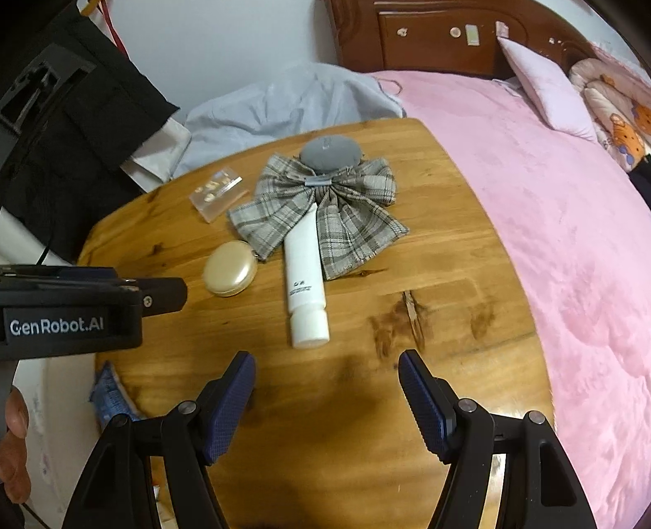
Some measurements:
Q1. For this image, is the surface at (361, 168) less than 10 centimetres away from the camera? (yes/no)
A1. No

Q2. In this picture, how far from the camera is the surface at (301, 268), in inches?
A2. 7.6 inches

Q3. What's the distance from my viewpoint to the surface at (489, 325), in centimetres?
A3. 15.4 centimetres

